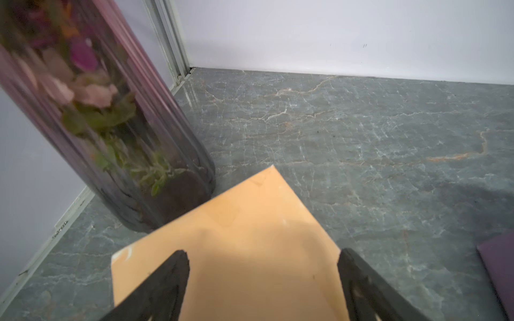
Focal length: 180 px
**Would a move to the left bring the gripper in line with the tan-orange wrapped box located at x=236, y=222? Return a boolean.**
true

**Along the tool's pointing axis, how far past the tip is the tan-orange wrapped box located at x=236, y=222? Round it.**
3 cm

